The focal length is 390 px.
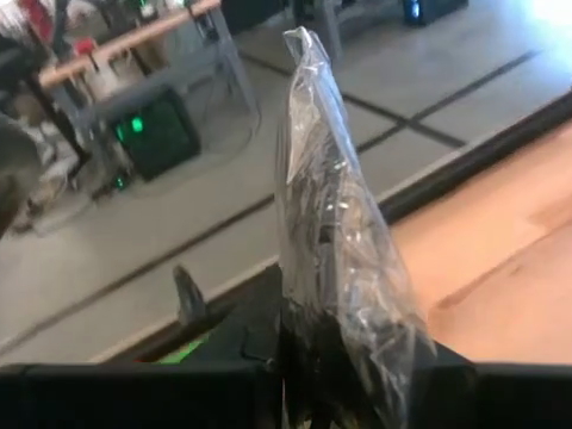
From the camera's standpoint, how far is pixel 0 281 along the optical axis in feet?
7.642

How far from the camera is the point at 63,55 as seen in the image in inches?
105.52

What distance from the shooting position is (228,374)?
0.110 ft

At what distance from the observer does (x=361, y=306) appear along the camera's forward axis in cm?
6.5

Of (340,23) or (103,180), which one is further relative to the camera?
(340,23)

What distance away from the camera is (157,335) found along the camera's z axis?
33.8 cm

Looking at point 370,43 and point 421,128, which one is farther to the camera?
point 370,43

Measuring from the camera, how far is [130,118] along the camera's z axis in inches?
102.25

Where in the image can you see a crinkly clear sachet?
[343,257]

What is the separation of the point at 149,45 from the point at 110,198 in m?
1.263

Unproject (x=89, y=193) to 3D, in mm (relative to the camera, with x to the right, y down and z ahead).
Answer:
(-1517, -161, 2910)

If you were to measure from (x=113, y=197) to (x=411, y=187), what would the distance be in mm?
2753

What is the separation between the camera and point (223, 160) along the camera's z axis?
2654mm

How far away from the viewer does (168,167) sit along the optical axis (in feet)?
9.359

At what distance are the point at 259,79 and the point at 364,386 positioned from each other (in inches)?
154.52

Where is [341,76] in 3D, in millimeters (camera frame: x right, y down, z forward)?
(443, -1108, 3136)

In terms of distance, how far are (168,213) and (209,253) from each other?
1.916 ft

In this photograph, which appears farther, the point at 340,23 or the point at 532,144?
the point at 340,23
